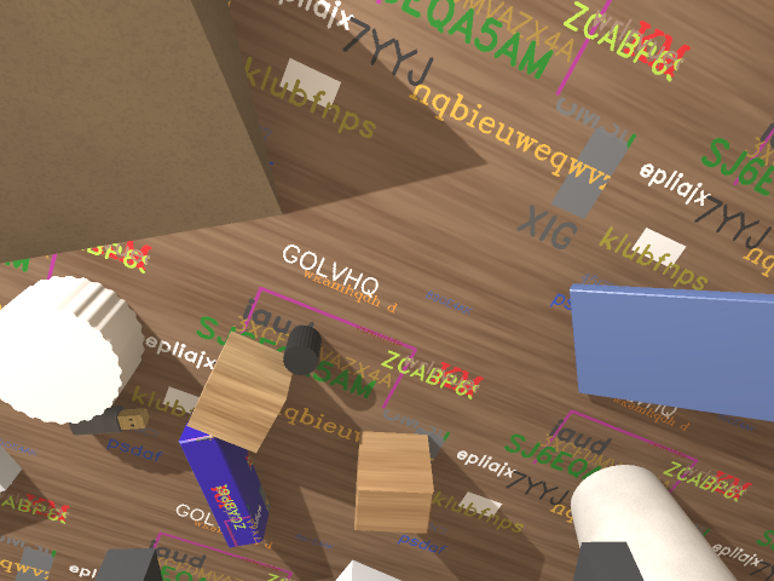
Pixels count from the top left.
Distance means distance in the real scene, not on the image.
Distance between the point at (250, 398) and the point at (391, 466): 7.6cm
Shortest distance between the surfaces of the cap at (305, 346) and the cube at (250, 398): 0.4cm
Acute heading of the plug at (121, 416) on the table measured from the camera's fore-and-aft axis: 87°
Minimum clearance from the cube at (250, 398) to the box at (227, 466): 0.6cm
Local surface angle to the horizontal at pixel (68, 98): 30°
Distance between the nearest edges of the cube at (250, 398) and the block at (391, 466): 4.7cm
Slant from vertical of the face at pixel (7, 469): 0°
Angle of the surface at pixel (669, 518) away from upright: 6°
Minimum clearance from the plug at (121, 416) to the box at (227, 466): 2.2cm
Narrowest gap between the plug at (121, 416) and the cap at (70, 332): 0.9cm
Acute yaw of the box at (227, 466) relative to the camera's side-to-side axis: 77°
